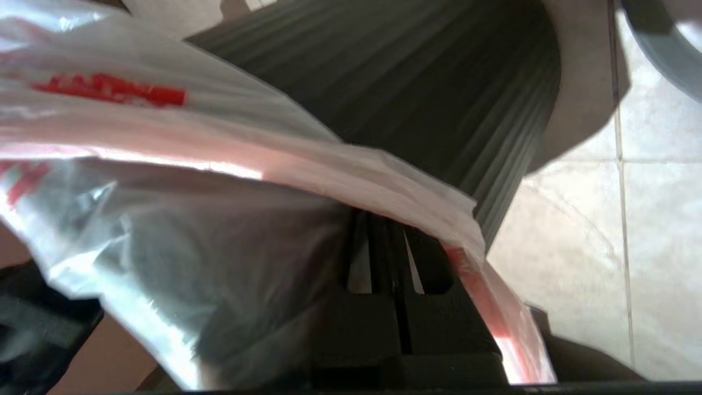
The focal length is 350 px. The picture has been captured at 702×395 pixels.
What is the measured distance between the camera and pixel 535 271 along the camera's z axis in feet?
1.453

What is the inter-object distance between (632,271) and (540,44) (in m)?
0.263

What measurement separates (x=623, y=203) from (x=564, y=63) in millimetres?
139

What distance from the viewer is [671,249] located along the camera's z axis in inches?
11.97

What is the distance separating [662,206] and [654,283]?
0.362 feet

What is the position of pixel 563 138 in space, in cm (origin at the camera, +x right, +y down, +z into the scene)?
(17.6, -5.0, 29.0)

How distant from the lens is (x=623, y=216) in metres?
0.309

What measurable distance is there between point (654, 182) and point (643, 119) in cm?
5.9

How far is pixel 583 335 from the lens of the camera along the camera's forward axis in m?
0.482

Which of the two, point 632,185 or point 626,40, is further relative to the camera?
point 632,185

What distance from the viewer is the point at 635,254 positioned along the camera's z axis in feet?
1.088

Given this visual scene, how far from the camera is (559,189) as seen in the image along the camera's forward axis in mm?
330

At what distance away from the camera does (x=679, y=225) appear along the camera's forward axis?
0.283 meters

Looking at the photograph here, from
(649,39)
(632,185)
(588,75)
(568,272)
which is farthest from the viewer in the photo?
(568,272)

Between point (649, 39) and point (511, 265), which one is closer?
point (649, 39)

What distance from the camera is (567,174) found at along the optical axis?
0.312m

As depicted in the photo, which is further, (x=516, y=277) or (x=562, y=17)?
(x=516, y=277)

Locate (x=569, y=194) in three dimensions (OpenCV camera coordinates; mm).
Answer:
(203, -4, 327)

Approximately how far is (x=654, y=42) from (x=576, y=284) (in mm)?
295

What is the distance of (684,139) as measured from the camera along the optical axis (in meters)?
0.237

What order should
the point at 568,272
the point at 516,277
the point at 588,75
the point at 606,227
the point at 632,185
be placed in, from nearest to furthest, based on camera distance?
the point at 588,75, the point at 632,185, the point at 606,227, the point at 568,272, the point at 516,277

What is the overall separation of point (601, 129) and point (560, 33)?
0.271 feet

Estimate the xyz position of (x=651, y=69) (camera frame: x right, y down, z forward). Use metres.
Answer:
(0.190, -0.081, 0.220)
